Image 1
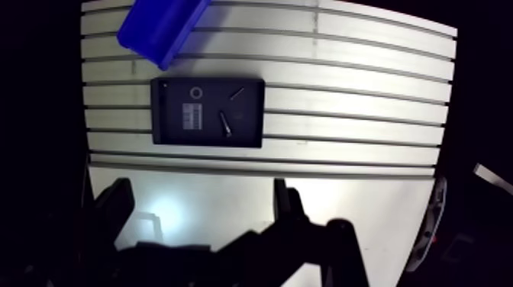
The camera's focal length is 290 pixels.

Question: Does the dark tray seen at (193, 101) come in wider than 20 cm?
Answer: no

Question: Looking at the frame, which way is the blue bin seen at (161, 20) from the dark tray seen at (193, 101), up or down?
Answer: up

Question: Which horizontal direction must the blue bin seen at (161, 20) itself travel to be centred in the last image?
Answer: right

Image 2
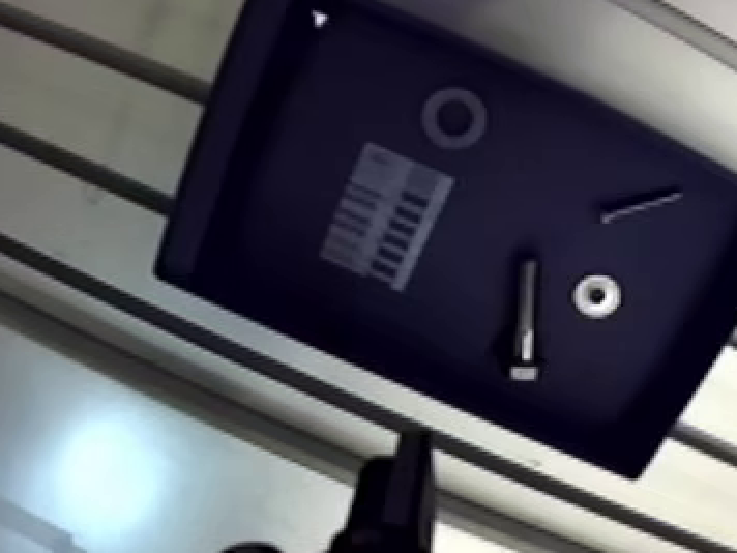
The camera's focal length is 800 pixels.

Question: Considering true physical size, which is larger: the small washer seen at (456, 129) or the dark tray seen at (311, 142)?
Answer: the dark tray

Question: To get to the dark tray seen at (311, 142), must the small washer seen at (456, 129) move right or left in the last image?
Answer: left

